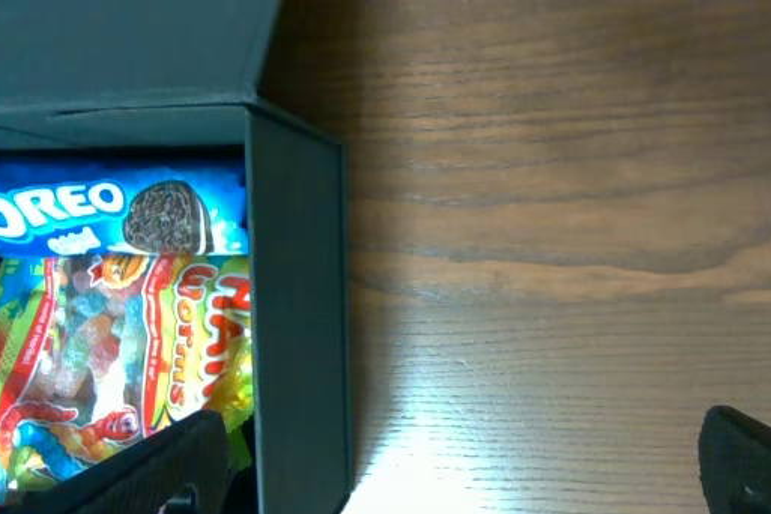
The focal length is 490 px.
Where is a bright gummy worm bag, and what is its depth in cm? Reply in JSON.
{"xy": [116, 331], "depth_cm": 23.1}
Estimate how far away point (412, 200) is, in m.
0.23
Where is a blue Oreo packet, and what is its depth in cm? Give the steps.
Location: (65, 205)
Endpoints: (114, 158), (114, 251)
Size in the image = 251 - 158 = 93 px
Physical size ≈ 4.1 cm
Distance from the camera = focal length × physical size / size in the image = 490 × 4.1 / 93 = 21.6 cm
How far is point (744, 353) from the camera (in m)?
0.22
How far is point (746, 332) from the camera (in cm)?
21.8
